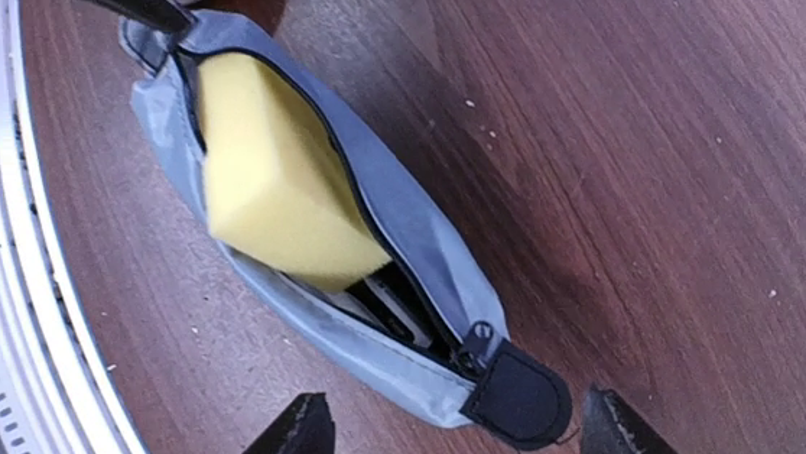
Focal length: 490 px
Question: From the camera's view, which side of the sponge should you push, right or left, to slide it away from the pouch?
Answer: right

Question: If the photo were cut vertically halfway between the pouch and the sponge, would the sponge be on the right or left piece?
Answer: left

